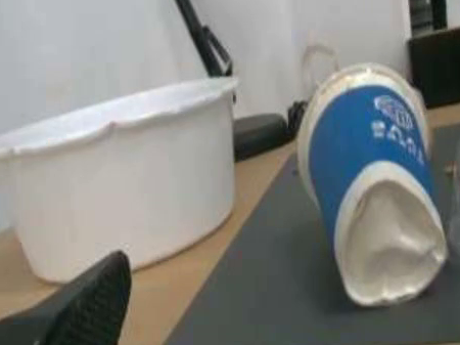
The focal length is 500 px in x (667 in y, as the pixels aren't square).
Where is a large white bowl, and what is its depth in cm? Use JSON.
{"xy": [129, 172], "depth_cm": 37.2}
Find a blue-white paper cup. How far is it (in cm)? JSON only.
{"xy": [364, 136], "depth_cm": 28.1}
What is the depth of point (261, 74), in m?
0.873
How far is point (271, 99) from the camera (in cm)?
87.7
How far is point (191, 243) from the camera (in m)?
0.424
